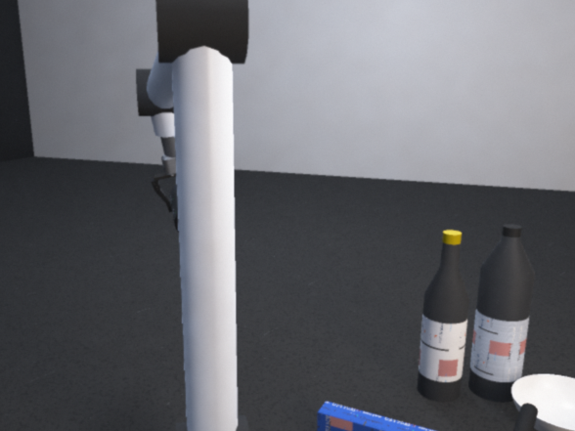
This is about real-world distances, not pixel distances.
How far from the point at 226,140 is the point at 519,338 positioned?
65.9 cm

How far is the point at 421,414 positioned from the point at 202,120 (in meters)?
0.653

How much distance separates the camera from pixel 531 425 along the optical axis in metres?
0.717

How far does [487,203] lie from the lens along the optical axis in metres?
2.598

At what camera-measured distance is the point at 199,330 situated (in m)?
0.616

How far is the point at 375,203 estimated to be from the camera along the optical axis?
2575 millimetres

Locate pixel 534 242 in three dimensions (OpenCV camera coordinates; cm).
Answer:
(87.6, 9.7, 196.4)

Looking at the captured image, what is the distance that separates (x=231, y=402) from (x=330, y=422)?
0.262 m

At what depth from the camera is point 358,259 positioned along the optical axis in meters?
1.759

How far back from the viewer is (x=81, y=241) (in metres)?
1.920

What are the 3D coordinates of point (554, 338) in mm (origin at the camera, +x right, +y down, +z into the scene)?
(593, 273, 1222)

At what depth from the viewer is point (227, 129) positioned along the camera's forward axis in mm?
579

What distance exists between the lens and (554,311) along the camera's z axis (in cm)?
137.1

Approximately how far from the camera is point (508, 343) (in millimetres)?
946

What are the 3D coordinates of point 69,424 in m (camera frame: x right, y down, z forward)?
(-0.357, 0.343, 0.894)
